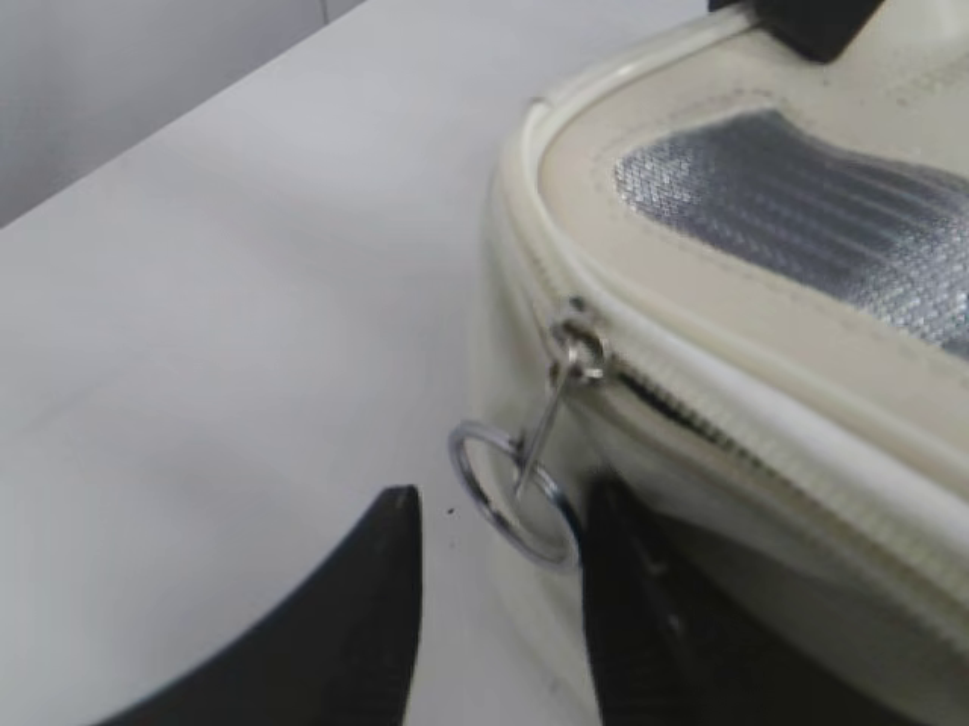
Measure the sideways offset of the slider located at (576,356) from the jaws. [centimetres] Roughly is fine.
1cm to the right.

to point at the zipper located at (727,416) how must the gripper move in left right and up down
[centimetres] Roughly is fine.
3cm to the right; 4cm up.

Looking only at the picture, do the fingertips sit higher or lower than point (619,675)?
Higher.

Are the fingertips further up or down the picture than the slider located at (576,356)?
Down.

